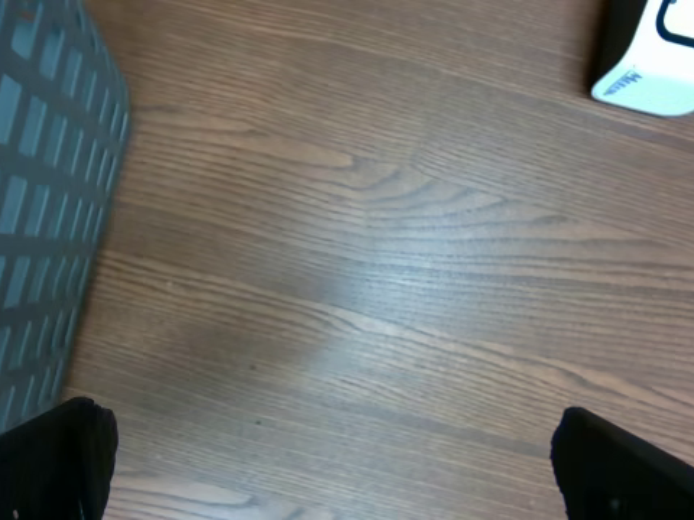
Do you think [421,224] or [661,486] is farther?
[421,224]

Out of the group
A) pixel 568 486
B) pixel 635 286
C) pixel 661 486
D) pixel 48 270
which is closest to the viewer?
pixel 661 486

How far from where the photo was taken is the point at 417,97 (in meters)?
0.394

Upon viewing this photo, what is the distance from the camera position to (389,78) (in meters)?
0.393

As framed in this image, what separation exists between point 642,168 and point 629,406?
0.674ft

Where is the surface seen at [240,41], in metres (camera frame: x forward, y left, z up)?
(0.381, 0.087, 0.179)

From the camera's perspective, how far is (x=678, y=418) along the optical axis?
40.9cm

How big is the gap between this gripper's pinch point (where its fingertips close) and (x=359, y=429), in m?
0.304

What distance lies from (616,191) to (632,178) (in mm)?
19

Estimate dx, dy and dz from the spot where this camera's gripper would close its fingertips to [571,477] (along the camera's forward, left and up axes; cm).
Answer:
(-0.4, -4.7, -0.8)

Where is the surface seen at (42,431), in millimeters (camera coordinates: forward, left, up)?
(75, 50, -28)

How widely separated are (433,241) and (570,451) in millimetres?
306

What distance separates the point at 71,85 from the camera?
24.5 cm

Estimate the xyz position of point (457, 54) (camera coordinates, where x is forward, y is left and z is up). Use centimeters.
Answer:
(39.9, -9.3, 17.4)

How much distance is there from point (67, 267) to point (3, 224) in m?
0.100

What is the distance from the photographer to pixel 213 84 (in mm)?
377

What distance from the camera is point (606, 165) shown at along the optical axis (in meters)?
0.410

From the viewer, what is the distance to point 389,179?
15.34 inches

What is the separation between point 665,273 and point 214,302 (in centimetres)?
38.4

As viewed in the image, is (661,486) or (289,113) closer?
(661,486)

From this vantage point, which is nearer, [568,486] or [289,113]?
[568,486]

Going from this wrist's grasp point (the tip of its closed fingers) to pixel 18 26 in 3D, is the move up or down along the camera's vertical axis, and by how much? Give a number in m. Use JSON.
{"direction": "up", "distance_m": 0.130}

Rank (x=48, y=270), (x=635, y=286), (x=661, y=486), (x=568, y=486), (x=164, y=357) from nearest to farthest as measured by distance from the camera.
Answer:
1. (x=661, y=486)
2. (x=568, y=486)
3. (x=48, y=270)
4. (x=164, y=357)
5. (x=635, y=286)

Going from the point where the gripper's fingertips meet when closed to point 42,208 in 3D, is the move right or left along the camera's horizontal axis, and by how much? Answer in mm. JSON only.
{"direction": "left", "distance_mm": 159}

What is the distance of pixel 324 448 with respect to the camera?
1.239 ft

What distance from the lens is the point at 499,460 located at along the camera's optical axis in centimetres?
39.2

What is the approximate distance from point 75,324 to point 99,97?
17.2cm
